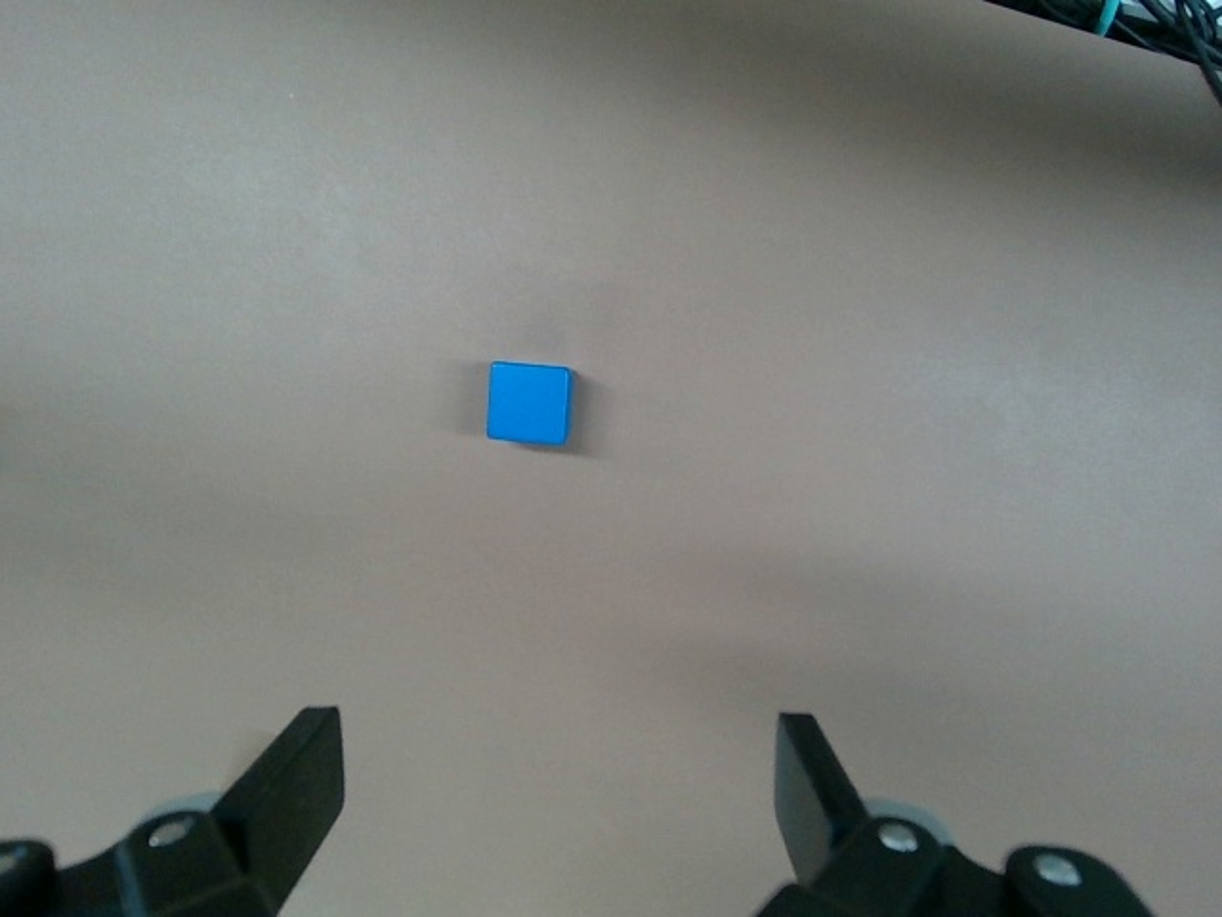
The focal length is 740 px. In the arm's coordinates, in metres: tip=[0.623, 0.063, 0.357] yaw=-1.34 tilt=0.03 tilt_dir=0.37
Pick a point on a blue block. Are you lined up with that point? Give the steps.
Blue block: pixel (527, 396)
Going straight down, the gripper lands at: (597, 500)
Error right in the image: about -0.042 m
Error up in the image: about 0.074 m
Image right, in the arm's axes = (cos(yaw), sin(yaw)) = (cos(-1.34), sin(-1.34)) = (0.229, -0.973)
Image up, in the arm's axes = (-sin(yaw), cos(yaw)) = (0.973, 0.229)
Move = error right * image right + error up * image up = -0.042 * (0.229, -0.973) + 0.074 * (0.973, 0.229) = (0.062, 0.058) m
Target = tip + move = (0.623, 0.063) + (0.062, 0.058) = (0.685, 0.121) m
Distance to move = sqrt(0.062^2 + 0.058^2) = 0.085 m
Lined up (within 0.02 m)? 0.085 >= 0.02, so no
